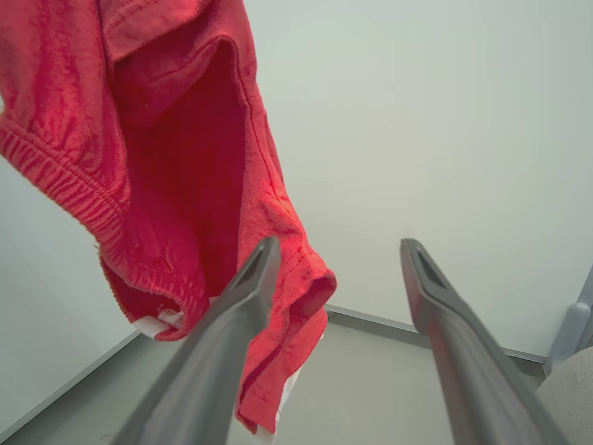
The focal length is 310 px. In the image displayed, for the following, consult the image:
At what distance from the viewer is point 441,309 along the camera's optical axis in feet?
0.248

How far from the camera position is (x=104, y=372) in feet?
2.239

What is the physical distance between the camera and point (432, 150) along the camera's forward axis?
0.528 metres

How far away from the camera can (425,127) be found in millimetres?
519

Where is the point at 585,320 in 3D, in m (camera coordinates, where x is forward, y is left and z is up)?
(0.495, -0.537, -0.184)

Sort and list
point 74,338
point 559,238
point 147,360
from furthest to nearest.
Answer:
point 147,360
point 74,338
point 559,238

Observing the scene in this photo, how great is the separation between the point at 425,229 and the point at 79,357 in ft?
2.286

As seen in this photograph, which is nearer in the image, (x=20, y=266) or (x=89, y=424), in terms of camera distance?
(x=20, y=266)

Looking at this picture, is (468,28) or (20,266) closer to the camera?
(468,28)

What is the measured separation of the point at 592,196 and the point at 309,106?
1.715 ft

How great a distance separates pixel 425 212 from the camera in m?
0.573

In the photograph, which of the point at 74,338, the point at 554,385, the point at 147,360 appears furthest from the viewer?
the point at 147,360

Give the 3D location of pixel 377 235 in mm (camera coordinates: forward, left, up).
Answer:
(633, -173, -29)

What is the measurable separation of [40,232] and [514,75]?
0.785 metres

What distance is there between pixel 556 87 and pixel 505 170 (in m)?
0.145

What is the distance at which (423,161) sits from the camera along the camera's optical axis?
21.34 inches

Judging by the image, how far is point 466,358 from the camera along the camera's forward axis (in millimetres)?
62

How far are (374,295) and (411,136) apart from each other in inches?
14.31

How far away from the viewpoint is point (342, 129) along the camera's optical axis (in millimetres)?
582

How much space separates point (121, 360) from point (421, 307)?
2.660 feet

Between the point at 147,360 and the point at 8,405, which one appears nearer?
the point at 8,405

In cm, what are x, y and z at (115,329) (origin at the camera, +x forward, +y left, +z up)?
(64.1, 36.2, -21.5)

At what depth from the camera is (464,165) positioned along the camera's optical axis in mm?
514
